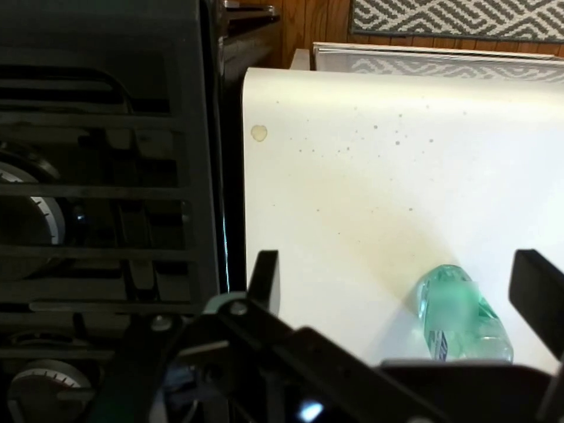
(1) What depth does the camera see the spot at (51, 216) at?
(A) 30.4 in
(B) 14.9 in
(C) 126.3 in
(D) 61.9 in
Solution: (B)
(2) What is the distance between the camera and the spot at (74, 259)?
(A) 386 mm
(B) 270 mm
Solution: (A)
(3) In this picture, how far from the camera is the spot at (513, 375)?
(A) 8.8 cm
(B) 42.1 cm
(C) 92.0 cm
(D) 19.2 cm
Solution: (A)
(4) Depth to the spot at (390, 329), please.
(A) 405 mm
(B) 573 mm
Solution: (A)
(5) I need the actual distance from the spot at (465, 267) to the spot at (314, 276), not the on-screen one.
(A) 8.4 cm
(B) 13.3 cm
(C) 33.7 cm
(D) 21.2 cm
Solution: (B)
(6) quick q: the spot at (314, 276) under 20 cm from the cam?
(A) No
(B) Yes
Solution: (A)
